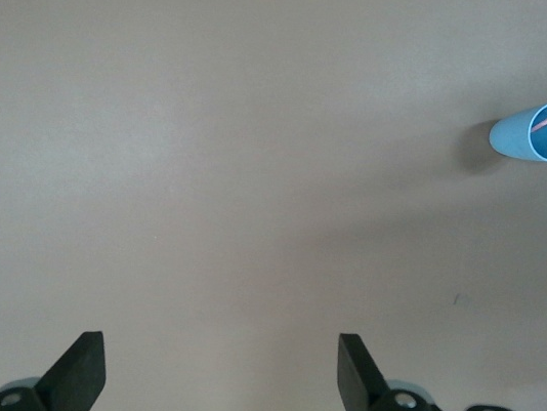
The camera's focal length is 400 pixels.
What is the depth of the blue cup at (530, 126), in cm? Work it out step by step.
Real size ≈ 6.7 cm
Edge pixels: (530, 109), (530, 159)
Apparent size = 159 − 109 = 50 px
Distance = focal length × real size / apparent size = 400 × 6.7 / 50 = 53.6 cm
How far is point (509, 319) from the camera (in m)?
0.65
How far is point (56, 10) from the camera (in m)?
0.59
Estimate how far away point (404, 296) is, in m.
0.64
